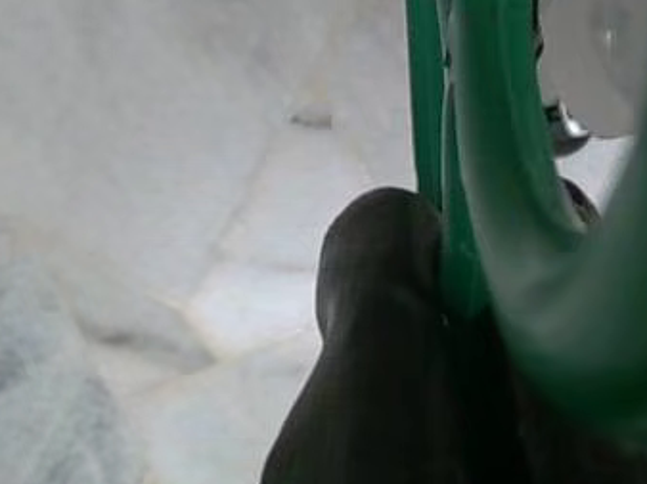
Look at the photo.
extra camera distance pixel (249, 140) compared to pixel (460, 71): 552mm
